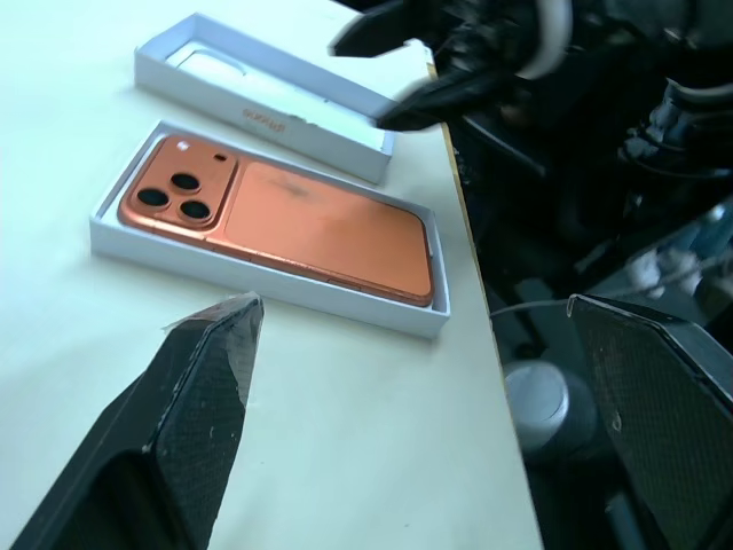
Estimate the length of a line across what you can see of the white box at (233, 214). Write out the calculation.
Physical size ≈ 17.7 cm
Edges: (114, 183), (445, 271)
Apparent size = √((445 − 114)² + (271 − 183)²) = 342 px
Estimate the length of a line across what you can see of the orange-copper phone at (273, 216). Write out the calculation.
Physical size ≈ 16.0 cm
Edges: (137, 174), (429, 265)
Apparent size = √((429 − 137)² + (265 − 174)²) = 306 px
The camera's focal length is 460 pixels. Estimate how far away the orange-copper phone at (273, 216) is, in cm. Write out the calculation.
Distance from the camera = focal length × physical size / apparent size = 460 × 16.0 / 306 = 24.1 cm
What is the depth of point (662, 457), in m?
0.069
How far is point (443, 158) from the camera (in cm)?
42.1
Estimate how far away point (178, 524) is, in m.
0.061
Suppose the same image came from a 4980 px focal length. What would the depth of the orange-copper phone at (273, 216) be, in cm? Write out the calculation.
Distance from the camera = focal length × physical size / apparent size = 4980 × 16.0 / 306 = 260.4 cm
